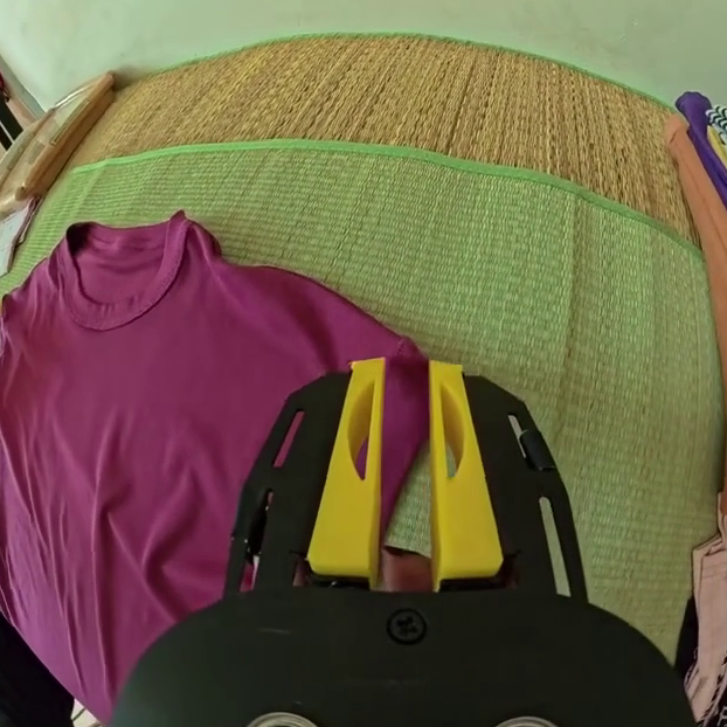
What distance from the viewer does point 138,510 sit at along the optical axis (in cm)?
25.7

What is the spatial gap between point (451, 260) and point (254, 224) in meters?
0.20

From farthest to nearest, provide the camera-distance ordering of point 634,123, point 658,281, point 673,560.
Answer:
point 634,123 → point 658,281 → point 673,560

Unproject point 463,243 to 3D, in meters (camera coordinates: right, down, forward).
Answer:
(0.086, -0.107, 0.271)

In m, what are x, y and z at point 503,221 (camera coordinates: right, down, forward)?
(0.124, -0.131, 0.266)

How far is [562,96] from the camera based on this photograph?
30.2 centimetres

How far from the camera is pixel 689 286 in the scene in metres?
0.22

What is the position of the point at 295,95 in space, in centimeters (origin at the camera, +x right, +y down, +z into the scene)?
(-10.7, -36.8, 36.6)

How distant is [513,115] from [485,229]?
0.633 ft

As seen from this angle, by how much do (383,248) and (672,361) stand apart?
0.927 ft

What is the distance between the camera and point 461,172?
0.29m

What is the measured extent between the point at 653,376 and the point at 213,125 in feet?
2.02

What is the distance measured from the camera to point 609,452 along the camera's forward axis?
0.667ft

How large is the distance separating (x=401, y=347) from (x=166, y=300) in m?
0.25

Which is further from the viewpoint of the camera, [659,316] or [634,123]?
[634,123]

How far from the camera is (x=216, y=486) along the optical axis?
0.25 metres

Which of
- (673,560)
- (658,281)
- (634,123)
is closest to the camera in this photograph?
(673,560)

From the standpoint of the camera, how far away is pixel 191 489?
253 millimetres

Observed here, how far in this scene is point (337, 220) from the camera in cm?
29.9

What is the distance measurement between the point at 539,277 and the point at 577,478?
16.6 cm

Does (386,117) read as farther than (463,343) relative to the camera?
Yes

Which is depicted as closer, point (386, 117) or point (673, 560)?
point (673, 560)

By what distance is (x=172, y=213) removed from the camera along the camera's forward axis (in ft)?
1.15
